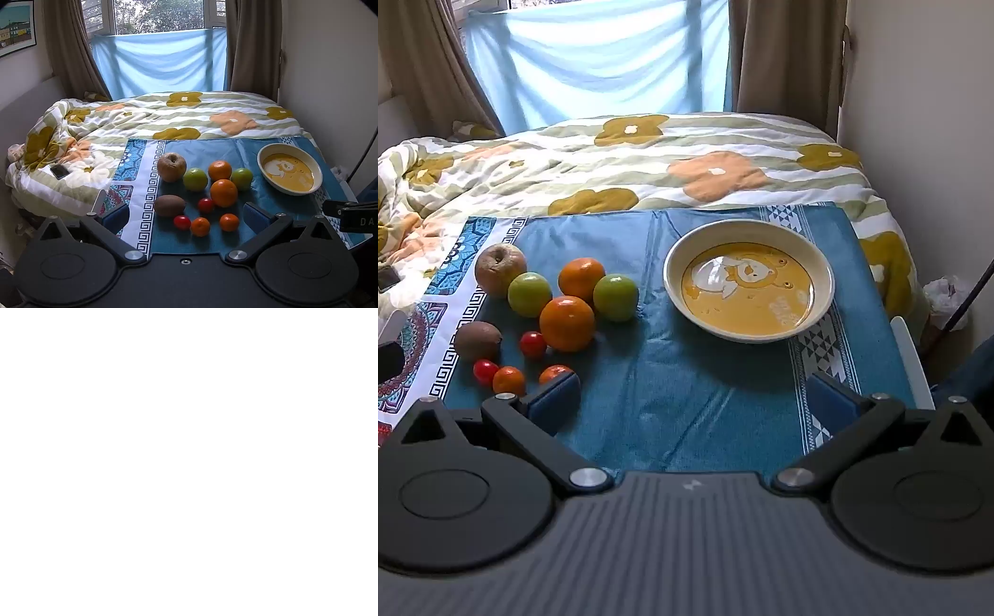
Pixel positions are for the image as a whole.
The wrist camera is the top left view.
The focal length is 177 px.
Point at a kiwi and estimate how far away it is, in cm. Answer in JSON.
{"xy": [170, 205], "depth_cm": 35.2}
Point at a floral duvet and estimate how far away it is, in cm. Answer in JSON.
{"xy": [165, 119], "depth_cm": 112.8}
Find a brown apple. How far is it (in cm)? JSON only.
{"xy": [172, 167], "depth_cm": 40.4}
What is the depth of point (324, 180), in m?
0.40
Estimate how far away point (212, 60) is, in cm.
151.4
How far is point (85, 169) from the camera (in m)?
0.80
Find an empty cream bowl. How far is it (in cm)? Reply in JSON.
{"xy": [290, 168], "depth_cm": 44.8}
